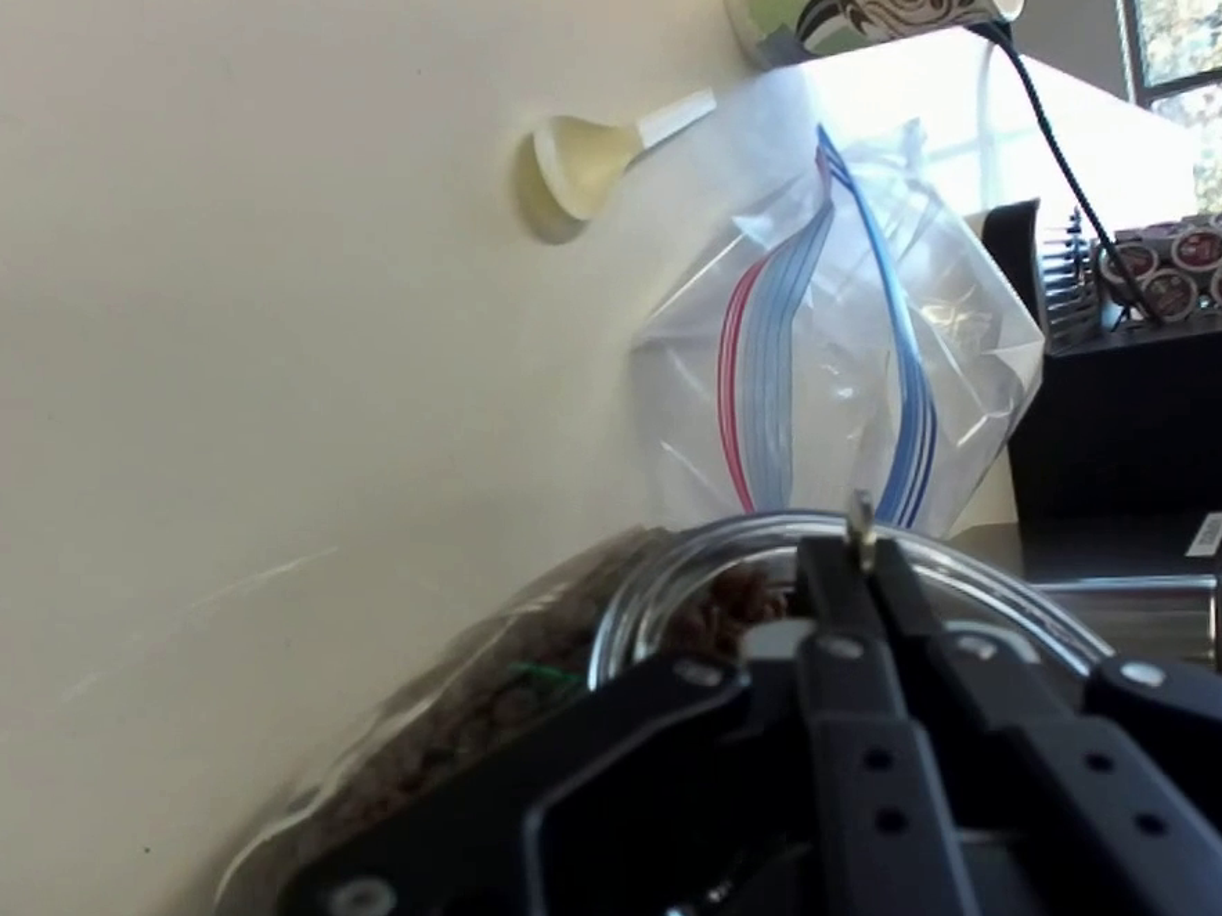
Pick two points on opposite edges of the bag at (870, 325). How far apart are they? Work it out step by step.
Real size ≈ 15.9 cm
Edges: (650, 318), (1040, 332)
Size in pixels = √((1040 − 650)² + (332 − 318)²) = 390 px
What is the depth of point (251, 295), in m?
0.25
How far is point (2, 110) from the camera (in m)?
0.21
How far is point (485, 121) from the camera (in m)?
0.32
